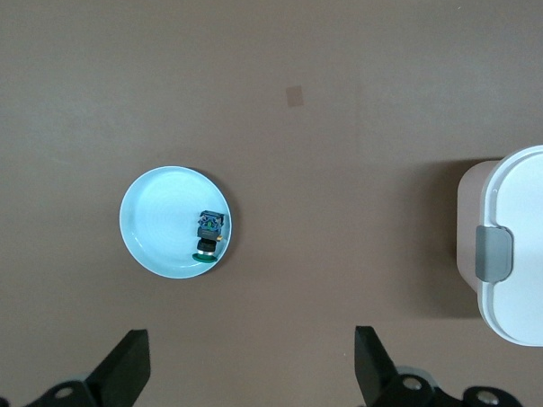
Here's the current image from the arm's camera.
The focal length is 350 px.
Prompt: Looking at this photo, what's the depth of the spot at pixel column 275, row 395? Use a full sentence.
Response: Relative to the camera, the spot at pixel column 275, row 395 sits at a depth of 61.2 centimeters.

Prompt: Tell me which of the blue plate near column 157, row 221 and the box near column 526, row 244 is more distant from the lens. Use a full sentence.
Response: Of the blue plate near column 157, row 221 and the box near column 526, row 244, the more remote from the camera is the blue plate.

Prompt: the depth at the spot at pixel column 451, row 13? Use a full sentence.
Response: The range from the camera to the spot at pixel column 451, row 13 is 49.3 centimeters.

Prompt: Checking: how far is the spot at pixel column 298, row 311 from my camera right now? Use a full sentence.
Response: In this image, the depth of the spot at pixel column 298, row 311 is roughly 58.4 centimeters.

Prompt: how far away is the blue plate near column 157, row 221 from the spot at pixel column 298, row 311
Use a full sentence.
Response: The spot at pixel column 298, row 311 and the blue plate near column 157, row 221 sit about 27.9 centimeters from each other.

